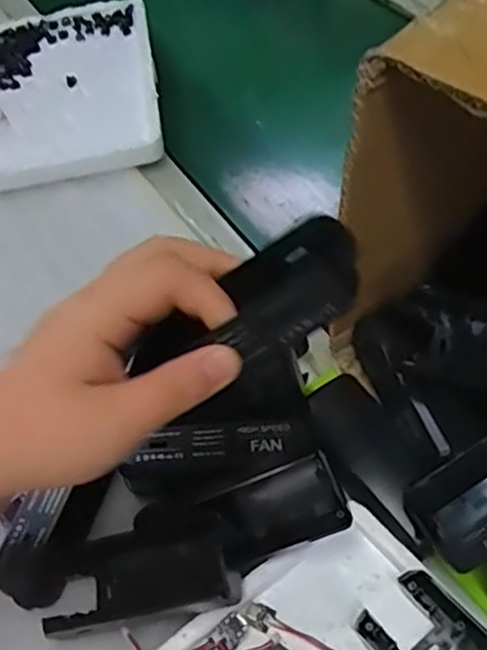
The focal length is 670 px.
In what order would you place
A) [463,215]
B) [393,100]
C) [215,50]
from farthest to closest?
[215,50] > [463,215] > [393,100]

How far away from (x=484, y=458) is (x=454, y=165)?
0.152 meters

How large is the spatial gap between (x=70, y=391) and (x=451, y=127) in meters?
0.224

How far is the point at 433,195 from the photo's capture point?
0.380m

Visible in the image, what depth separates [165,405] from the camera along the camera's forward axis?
25.7 centimetres

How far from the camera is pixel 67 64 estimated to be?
0.673m

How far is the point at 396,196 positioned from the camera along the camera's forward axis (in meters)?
0.356

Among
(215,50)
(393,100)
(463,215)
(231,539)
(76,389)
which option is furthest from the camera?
(215,50)

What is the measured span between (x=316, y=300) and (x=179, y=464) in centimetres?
15.2

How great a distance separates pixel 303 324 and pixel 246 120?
1.119 m

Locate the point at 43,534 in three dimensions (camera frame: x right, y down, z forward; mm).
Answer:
(-106, 111, 340)

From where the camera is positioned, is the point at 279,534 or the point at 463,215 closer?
the point at 279,534

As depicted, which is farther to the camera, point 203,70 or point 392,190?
point 203,70

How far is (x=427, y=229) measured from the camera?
15.63 inches

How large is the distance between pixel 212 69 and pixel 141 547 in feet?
3.575

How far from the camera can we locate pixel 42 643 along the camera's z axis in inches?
14.37

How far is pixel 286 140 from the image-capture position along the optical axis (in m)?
1.292

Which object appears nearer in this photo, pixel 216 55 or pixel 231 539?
pixel 231 539

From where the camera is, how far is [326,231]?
0.276 m

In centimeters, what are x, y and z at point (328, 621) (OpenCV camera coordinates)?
(4.3, 15.1, 33.1)

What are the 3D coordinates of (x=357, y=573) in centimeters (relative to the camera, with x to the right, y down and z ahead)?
(5.9, 13.0, 34.3)

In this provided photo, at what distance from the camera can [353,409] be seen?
1.336 ft
